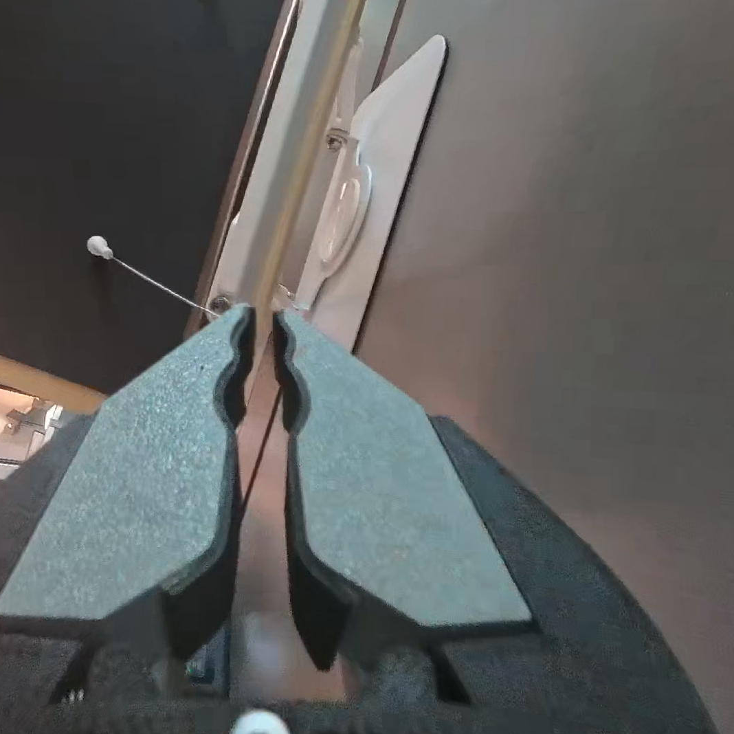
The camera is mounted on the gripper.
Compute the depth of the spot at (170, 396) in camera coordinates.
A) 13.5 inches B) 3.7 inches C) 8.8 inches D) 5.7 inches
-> B
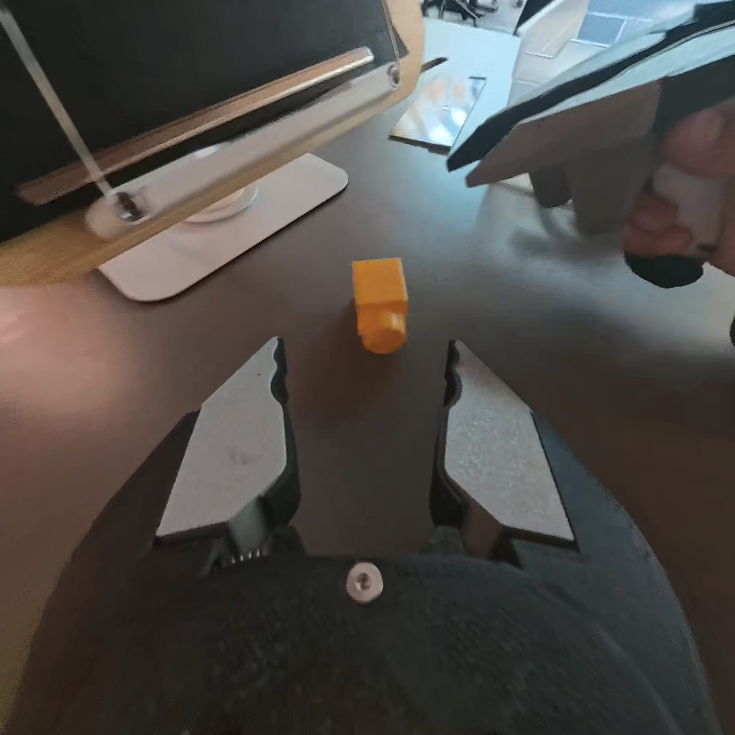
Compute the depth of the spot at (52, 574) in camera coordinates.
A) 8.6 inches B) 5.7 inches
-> B
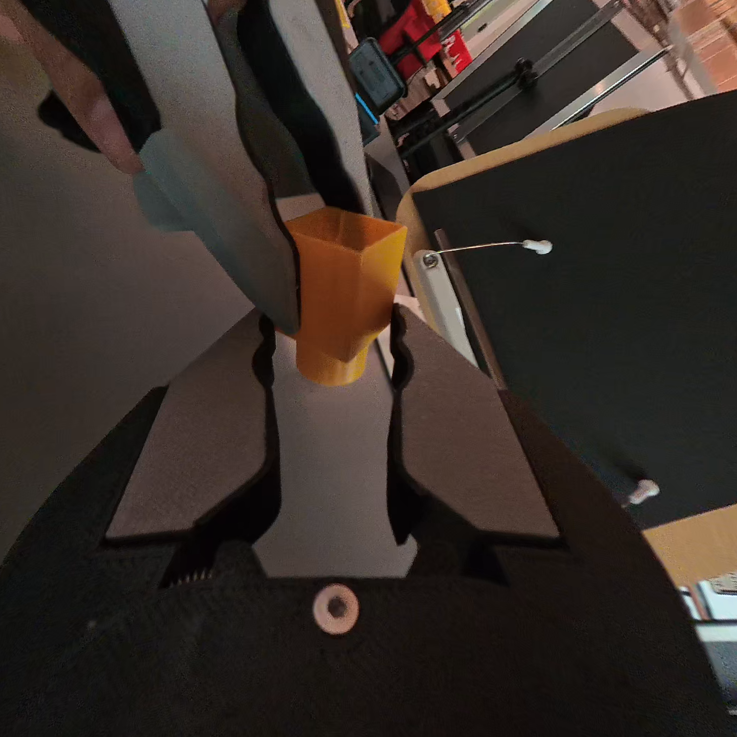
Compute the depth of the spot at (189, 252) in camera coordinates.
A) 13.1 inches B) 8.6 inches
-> B
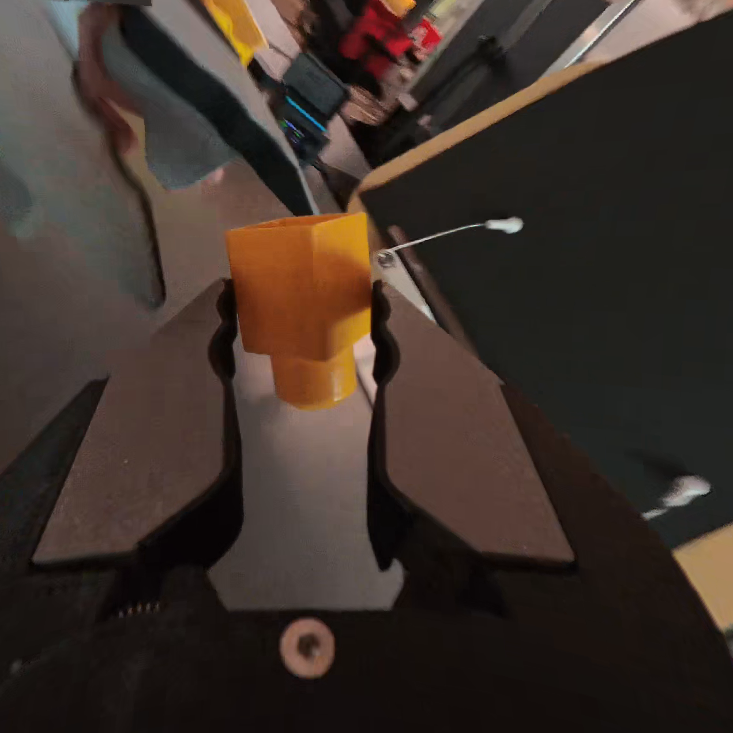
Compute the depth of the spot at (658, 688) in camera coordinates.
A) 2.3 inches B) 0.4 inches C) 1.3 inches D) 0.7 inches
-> A
